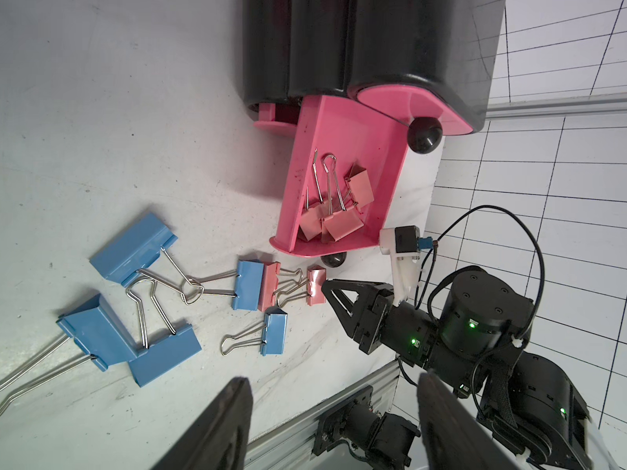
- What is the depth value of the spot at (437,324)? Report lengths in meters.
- 0.270 m.
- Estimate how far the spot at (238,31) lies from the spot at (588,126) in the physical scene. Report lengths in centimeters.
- 81.5 cm.
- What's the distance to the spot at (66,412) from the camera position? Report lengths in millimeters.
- 202 mm.
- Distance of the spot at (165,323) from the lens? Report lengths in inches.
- 9.6 in.
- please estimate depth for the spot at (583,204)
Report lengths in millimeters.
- 593 mm.
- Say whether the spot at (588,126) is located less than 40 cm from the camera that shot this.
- Nope.
